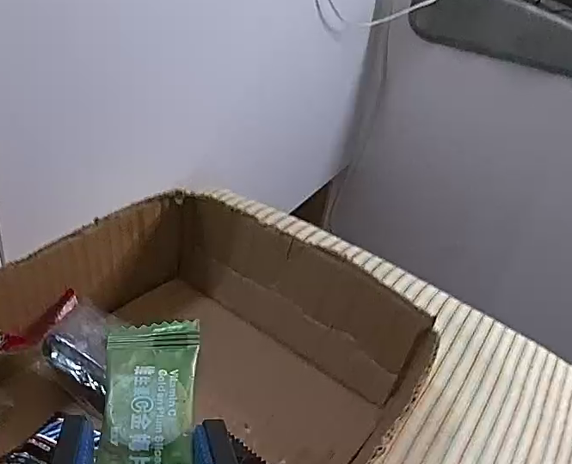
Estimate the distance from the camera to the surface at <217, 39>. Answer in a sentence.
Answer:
The surface at <217, 39> has a depth from the camera of 39.2 cm.
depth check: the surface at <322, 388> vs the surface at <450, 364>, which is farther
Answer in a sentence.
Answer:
Between the surface at <322, 388> and the surface at <450, 364>, the one lying at greater depth is the surface at <450, 364>.
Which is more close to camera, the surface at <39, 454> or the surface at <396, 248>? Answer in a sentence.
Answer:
Of the surface at <39, 454> and the surface at <396, 248>, the lower depth value goes to the surface at <39, 454>.
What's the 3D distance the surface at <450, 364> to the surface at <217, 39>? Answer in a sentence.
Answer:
The distance of the surface at <450, 364> from the surface at <217, 39> is about 28.3 cm.
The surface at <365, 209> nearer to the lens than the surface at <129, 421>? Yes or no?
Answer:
No.
